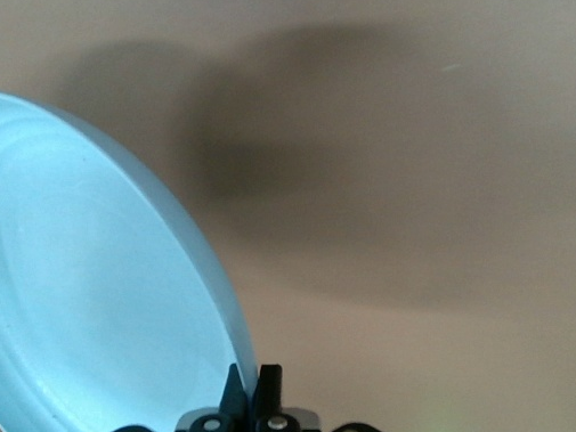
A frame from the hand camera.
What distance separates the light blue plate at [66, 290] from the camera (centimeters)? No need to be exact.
Approximately 20 centimeters

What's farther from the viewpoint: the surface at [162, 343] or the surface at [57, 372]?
The surface at [57, 372]

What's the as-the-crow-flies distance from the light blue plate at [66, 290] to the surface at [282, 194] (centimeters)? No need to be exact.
Approximately 15 centimeters

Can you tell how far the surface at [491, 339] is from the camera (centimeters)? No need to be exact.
Approximately 33 centimeters

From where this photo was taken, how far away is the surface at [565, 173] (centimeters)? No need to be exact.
Approximately 24 centimeters

